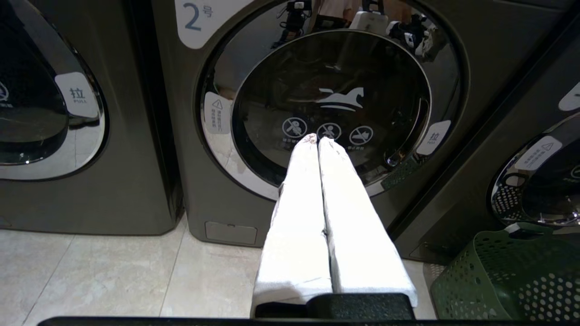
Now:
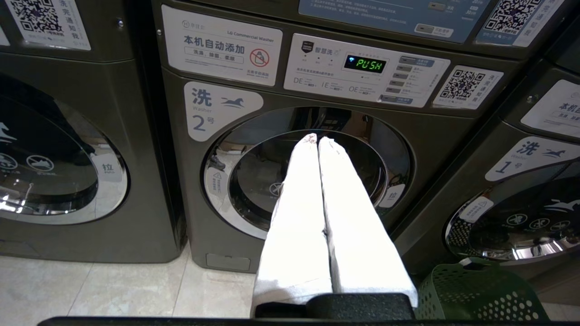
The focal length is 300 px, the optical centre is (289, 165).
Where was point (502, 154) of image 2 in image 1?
out of view
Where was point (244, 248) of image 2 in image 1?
[251, 213]
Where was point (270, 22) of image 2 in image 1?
out of view
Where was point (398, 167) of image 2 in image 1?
[445, 95]
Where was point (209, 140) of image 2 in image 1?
[206, 45]
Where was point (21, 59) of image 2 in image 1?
out of view
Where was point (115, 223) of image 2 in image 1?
[95, 179]
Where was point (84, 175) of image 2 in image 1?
[50, 111]
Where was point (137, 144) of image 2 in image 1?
[113, 59]
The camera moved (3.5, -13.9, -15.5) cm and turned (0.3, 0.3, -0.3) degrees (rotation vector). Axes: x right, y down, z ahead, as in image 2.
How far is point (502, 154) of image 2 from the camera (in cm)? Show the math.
Same point in image 1: out of view, so can't triangulate
Estimated depth ≈ 67.1 cm
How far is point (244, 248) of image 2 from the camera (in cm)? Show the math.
Same point in image 1: (251, 213)
Lens distortion: small
Corrected for the turn = (251, 213) rotated by (-0.3, -0.3, 0.3) degrees = (249, 214)
Disparity in y = 214 − 248 = -34 px
Pixels from centre = 214 − 165 = 49 px
Depth = (focal length × move down − pixels from centre × move ahead) / disparity = (300 × (-13.9) − 49 × (-15.5)) / (-34) = (-4170 − (-759.5)) / (-34) = -3410.5 / (-34) = 100.3 cm
